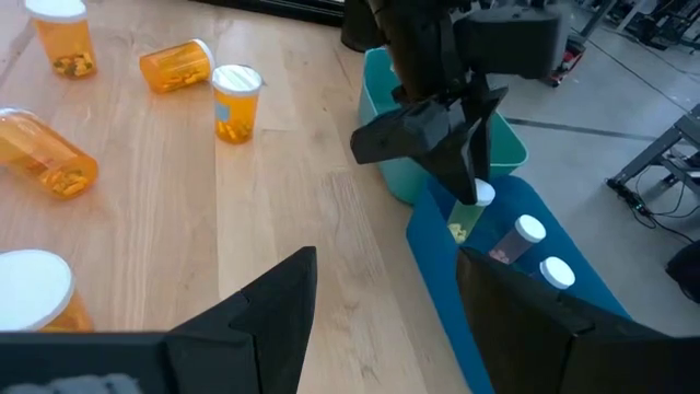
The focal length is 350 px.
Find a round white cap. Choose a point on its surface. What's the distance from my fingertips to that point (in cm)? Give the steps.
Where the fingertips would meet: pixel (385, 259), depth ~ 10.9 cm
Round white cap: pixel (528, 226), depth ~ 31.1 cm
Forward = object depth - fingertip depth = 31.1 - 10.9 = 20.2 cm
Right of the fingertips ~ 14.7 cm
Down from the fingertips ~ 0.5 cm
Distance = sqrt(forward**2 + right**2 + down**2) = sqrt(20.2**2 + 14.7**2 + 0.5**2) = 25.0 cm
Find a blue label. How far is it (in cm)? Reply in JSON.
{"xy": [222, 109], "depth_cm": 33.8}
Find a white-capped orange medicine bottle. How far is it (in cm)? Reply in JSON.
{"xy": [59, 16], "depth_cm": 31.9}
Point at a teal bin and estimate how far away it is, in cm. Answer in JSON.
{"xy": [405, 174], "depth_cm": 34.5}
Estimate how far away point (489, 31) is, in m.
0.21
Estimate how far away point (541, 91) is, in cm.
310.6
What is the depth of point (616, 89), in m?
3.69
